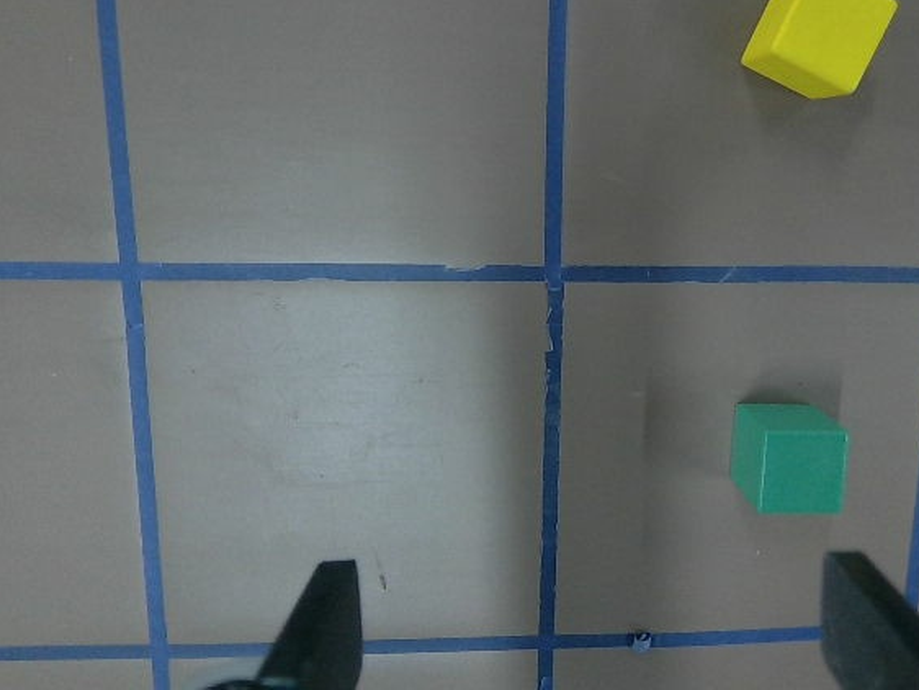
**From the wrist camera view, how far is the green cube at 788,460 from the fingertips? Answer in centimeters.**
29.4 centimeters

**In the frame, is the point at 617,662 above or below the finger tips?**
below

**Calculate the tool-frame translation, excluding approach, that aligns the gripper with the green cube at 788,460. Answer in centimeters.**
13.4 centimeters right, 5.9 centimeters down

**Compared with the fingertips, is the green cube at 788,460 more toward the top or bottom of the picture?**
top

